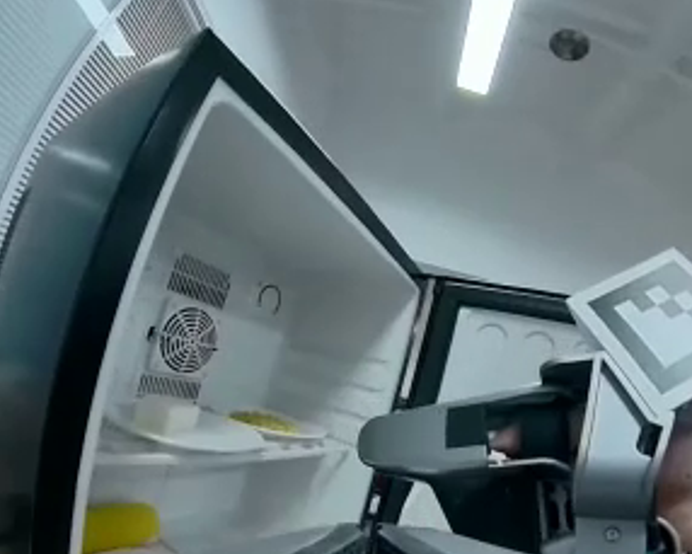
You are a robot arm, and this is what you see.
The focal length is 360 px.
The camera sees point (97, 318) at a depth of 15.8 cm.
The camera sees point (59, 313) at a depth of 15.5 cm.
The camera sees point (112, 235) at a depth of 16.3 cm.
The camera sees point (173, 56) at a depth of 19.7 cm.
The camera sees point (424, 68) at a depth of 273.5 cm.
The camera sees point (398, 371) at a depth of 46.4 cm.
